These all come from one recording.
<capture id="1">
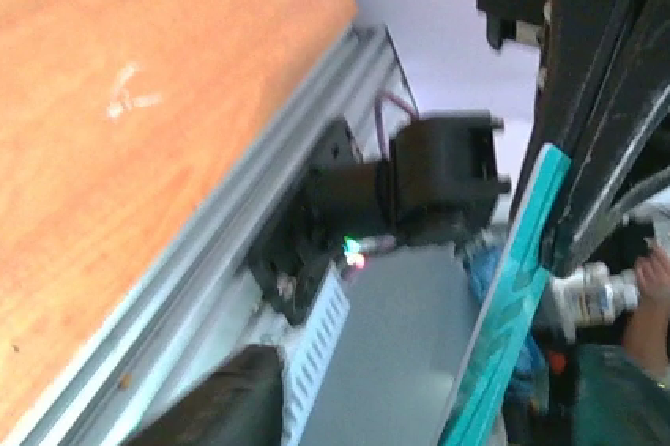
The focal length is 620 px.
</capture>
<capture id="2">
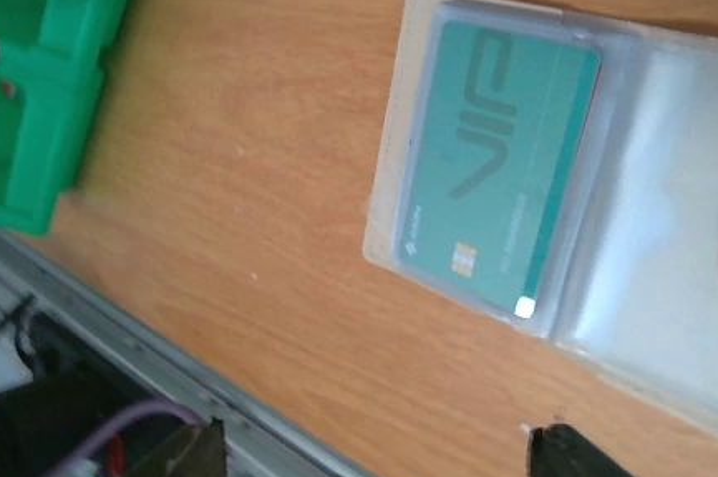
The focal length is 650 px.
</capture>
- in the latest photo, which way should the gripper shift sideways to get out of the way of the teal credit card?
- Left
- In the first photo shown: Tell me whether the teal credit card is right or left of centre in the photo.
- Right
